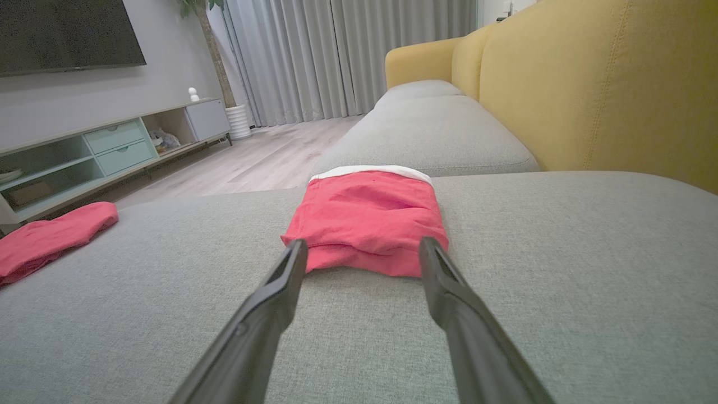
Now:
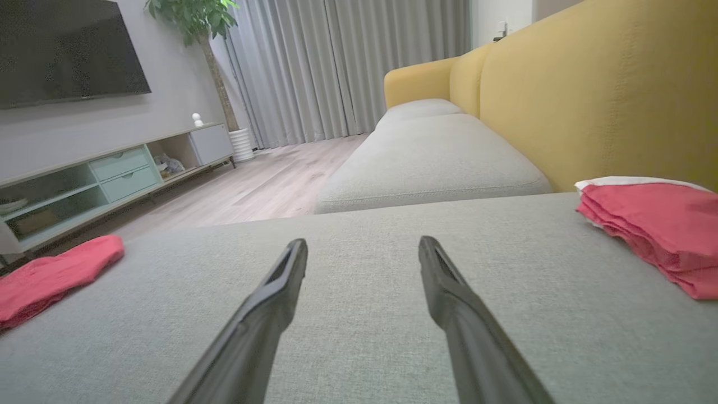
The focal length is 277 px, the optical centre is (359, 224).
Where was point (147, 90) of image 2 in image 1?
[142, 61]
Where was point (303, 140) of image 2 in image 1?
[301, 119]
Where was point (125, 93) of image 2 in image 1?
[120, 65]
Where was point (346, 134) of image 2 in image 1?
[346, 115]
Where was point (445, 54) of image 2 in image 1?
[449, 35]
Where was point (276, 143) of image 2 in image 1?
[274, 121]
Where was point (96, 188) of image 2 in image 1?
[91, 161]
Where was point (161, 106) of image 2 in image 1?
[157, 79]
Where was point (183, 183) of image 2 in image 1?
[179, 158]
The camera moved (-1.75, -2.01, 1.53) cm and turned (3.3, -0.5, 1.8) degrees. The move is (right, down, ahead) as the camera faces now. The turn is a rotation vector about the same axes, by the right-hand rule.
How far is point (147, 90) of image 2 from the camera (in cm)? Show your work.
Match in image 1: (142, 61)
Lens distortion: too large to triangulate
Depth by eye: about 235.1 cm
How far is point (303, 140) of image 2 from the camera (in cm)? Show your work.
Match in image 1: (301, 119)
Lens distortion: small
Without the rotation = (301, 119) rotated by (-3.3, 0.5, -1.8) degrees = (302, 139)
Shift in x = 302 - 303 = -1 px, too small to triangulate
Depth by eye: about 386.5 cm
